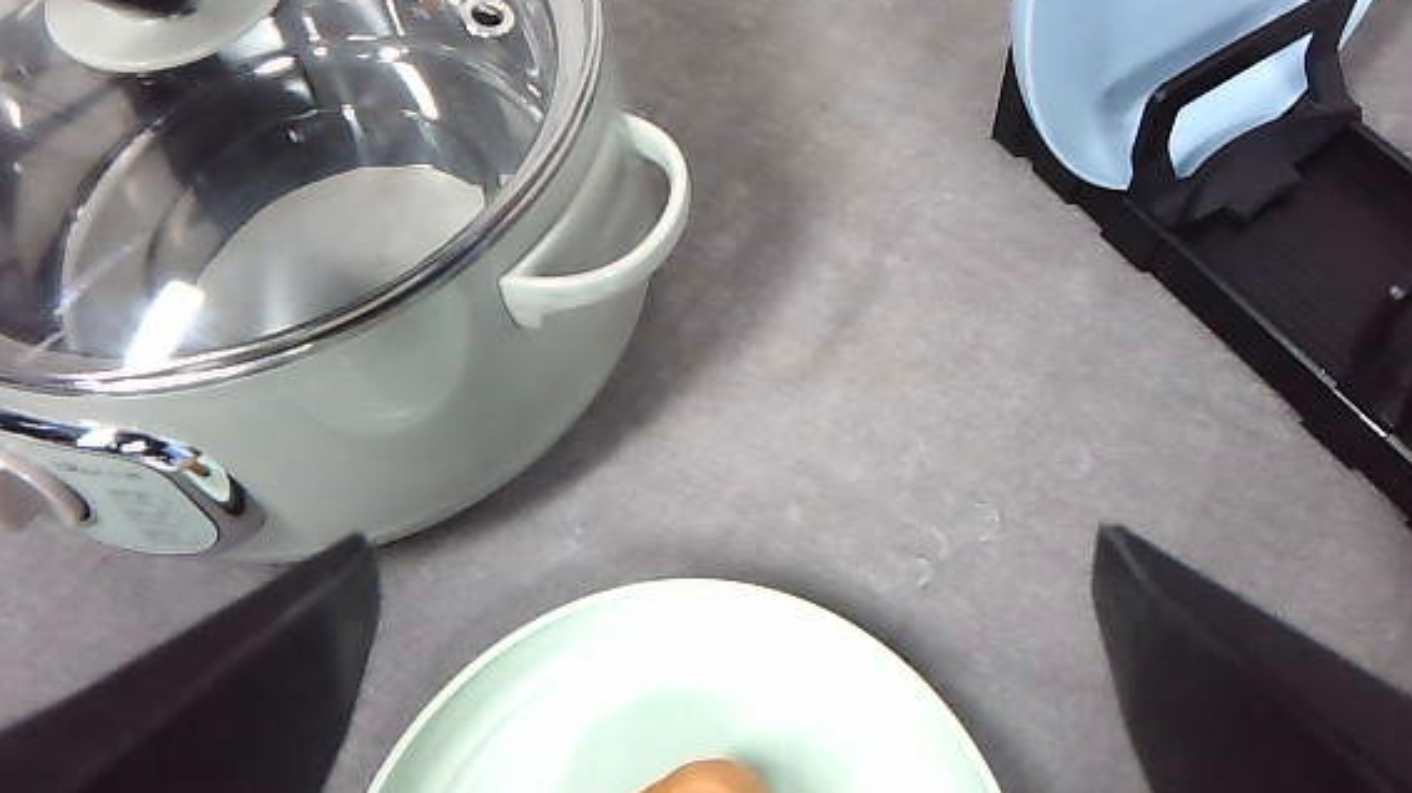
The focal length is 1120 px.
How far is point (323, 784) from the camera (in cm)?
11.1
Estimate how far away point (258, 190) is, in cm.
46.4
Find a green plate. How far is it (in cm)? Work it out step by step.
Position in the image: (634, 682)
Edges: (400, 740), (971, 740)
Apparent size = 971 − 400 = 571 px
Real size ≈ 17.1 cm
Depth = focal length × real size / apparent size = 1120 × 17.1 / 571 = 33.5 cm
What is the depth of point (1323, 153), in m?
0.471
